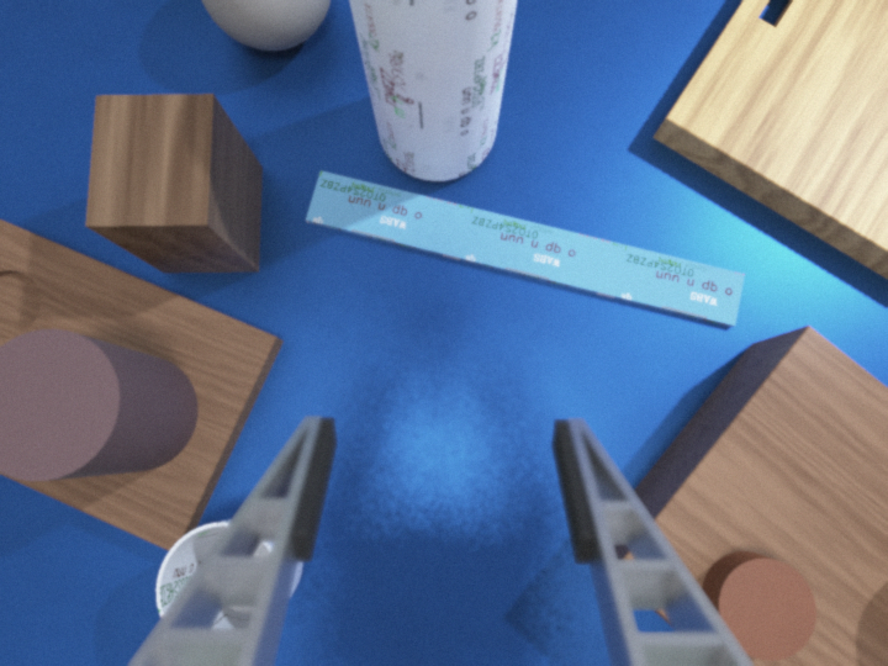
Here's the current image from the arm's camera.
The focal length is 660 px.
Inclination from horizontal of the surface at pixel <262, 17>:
68°
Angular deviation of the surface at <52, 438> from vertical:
90°
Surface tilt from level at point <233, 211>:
90°
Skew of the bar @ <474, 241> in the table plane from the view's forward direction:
74°
